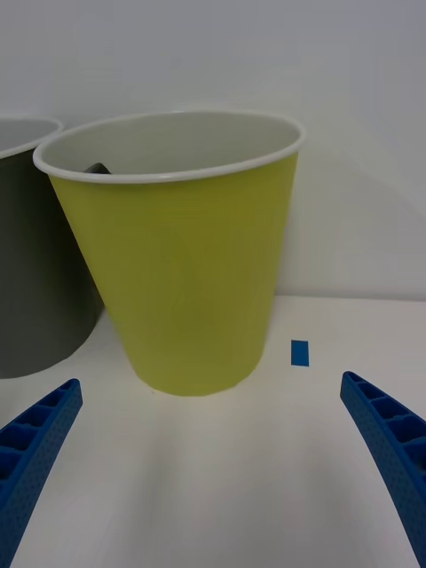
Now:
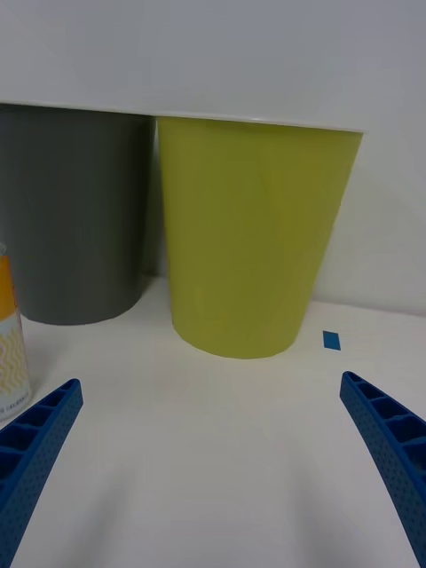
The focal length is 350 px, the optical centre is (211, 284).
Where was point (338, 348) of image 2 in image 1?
[307, 363]
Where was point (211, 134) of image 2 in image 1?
[93, 195]
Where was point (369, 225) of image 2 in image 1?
[336, 213]
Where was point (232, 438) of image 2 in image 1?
[183, 513]
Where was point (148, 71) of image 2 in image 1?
[41, 65]
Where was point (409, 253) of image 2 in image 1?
[385, 237]
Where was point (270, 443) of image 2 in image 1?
[223, 514]
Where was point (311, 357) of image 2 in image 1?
[275, 381]
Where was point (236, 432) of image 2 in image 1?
[188, 504]
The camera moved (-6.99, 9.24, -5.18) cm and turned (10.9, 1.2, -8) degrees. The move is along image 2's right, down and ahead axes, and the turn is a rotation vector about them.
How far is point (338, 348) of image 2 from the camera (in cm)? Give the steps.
Same point in image 1: (307, 363)
Lens distortion: small
Without the rotation = (307, 363) rotated by (-10.9, -1.2, 8) degrees = (288, 450)
Parallax in y = 450 - 348 = 102 px
Pixels from centre = 450 - 284 = 166 px
Depth = (focal length * move down - pixels from centre * move ahead) / parallax = (350 * 9.24 - 166 * (-5.18)) / 102 = (3234 - (-859.88)) / 102 = 4093.88 / 102 = 40.1 cm
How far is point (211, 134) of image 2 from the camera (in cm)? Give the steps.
Same point in image 1: (93, 195)
Lens distortion: small
Without the rotation = (93, 195) rotated by (-10.9, -1.2, 8) degrees = (98, 247)
Parallax in x = 98 - 211 = -113 px
Pixels from centre = 98 - 211 = -113 px
Depth = (focal length * move right - pixels from centre * move ahead) / parallax = (350 * (-6.99) - (-113) * (-5.18)) / (-113) = (-2446.5 - 585.34) / (-113) = -3031.84 / (-113) = 26.8 cm
